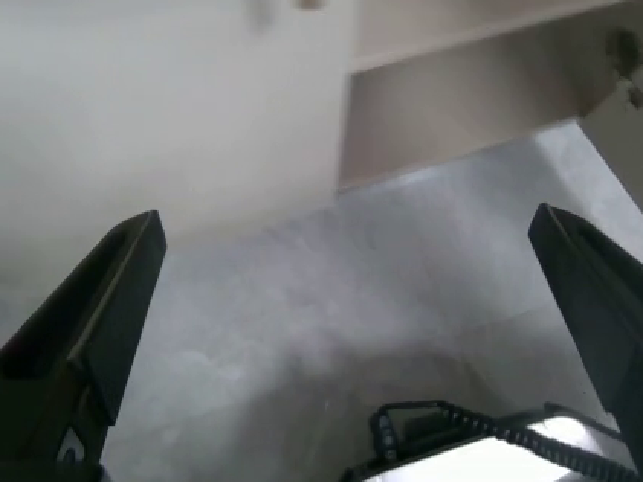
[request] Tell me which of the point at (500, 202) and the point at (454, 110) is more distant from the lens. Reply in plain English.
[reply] The point at (500, 202) is farther.
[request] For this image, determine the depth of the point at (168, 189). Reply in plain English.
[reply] Roughly 39.6 cm from the viewpoint.
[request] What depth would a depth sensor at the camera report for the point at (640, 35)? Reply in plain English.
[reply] That's 50.0 cm.
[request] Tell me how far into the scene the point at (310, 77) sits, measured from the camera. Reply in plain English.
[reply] Looks like 30.5 cm.
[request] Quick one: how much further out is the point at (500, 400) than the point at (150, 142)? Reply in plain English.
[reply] 39.2 cm, approximately.
